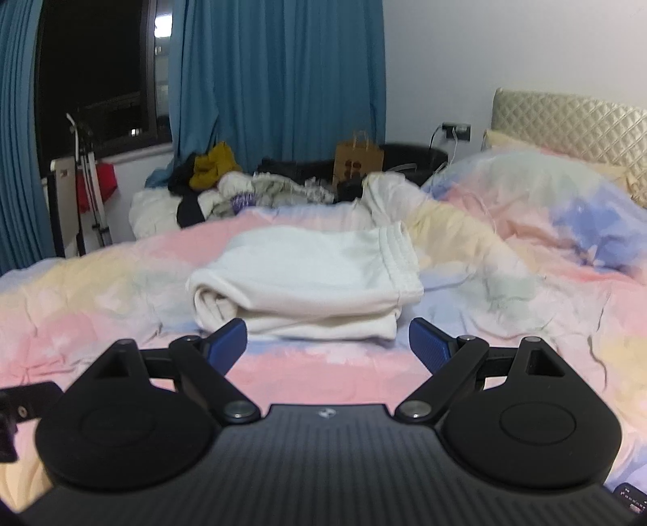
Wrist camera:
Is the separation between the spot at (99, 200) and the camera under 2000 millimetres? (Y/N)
Y
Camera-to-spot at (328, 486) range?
Approx. 38 millimetres
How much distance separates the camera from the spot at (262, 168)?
Approx. 1503 millimetres
